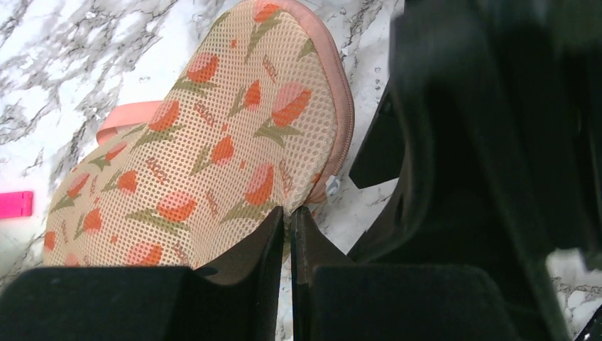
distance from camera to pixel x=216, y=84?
Roughly 19.5 centimeters
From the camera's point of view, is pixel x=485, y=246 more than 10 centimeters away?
No
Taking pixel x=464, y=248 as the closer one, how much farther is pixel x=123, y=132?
Roughly 17.9 centimeters
